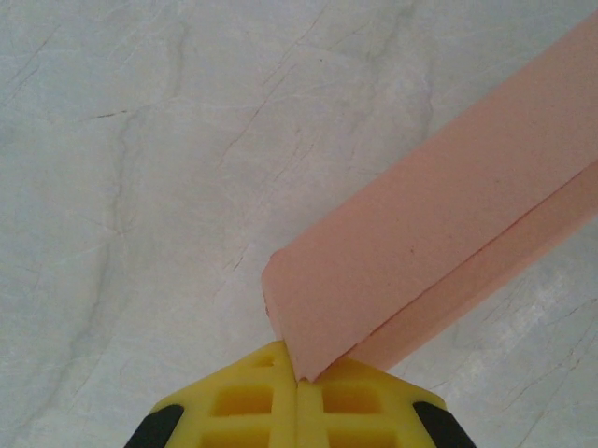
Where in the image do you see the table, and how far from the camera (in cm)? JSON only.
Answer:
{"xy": [141, 140], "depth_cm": 21.0}

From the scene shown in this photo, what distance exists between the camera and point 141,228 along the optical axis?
8.22 inches

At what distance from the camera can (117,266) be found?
209mm

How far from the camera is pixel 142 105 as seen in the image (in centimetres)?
21.0

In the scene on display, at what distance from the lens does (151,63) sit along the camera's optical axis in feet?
0.690

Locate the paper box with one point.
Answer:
(439, 243)

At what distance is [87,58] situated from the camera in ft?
0.698

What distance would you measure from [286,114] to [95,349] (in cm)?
17.3

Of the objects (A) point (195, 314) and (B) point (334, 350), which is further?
(A) point (195, 314)

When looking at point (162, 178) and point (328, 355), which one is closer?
point (328, 355)

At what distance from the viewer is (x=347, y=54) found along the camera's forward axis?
0.667 ft

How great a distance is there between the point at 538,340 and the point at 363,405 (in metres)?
0.176

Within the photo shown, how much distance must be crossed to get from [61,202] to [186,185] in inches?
2.98

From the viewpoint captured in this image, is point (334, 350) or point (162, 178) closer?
point (334, 350)

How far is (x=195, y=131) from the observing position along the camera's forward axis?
0.208 metres

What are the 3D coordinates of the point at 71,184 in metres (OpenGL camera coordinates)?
(-0.130, 0.024, -0.212)

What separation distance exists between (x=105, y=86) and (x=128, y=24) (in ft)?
0.126

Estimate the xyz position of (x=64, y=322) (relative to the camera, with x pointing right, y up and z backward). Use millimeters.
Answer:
(-133, -57, -211)

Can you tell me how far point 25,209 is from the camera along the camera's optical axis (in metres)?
0.214
